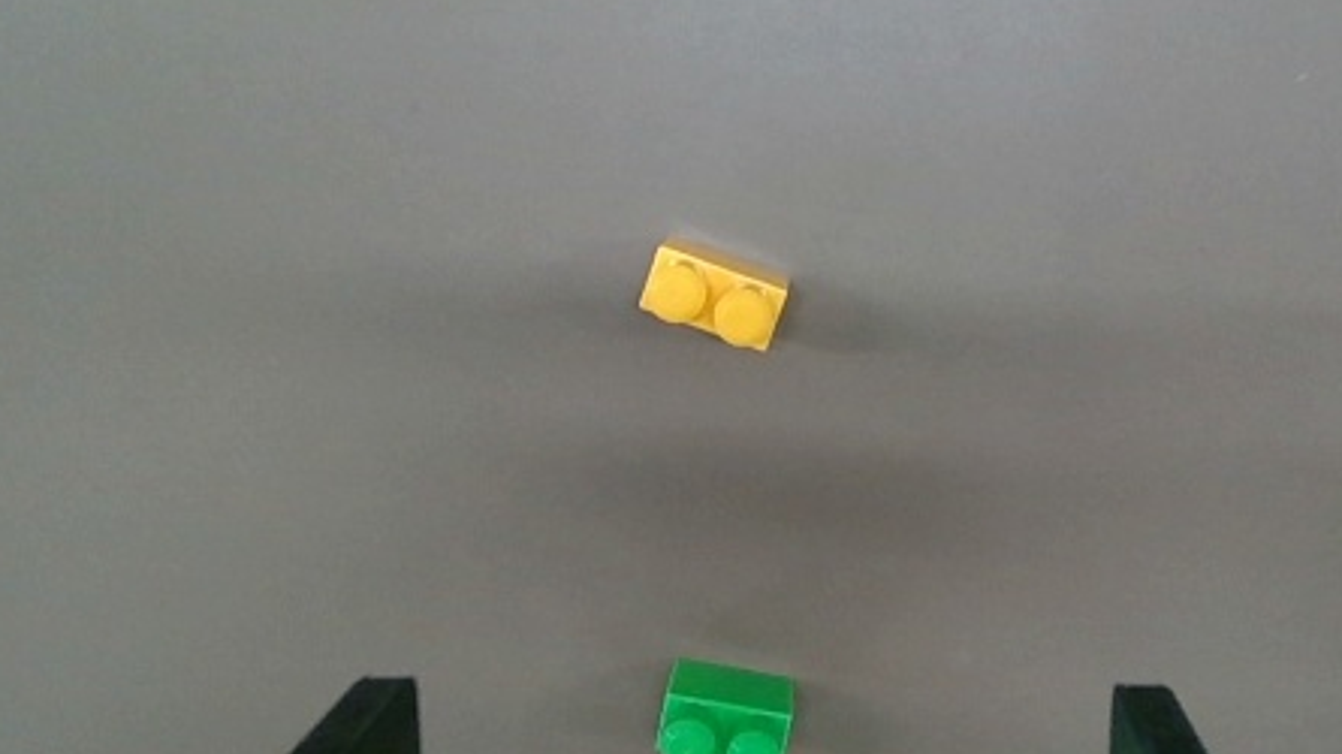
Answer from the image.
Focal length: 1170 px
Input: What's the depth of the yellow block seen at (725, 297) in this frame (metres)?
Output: 0.53 metres
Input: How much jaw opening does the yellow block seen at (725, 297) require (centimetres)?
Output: 3 centimetres
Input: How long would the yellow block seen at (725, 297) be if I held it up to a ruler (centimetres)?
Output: 6 centimetres
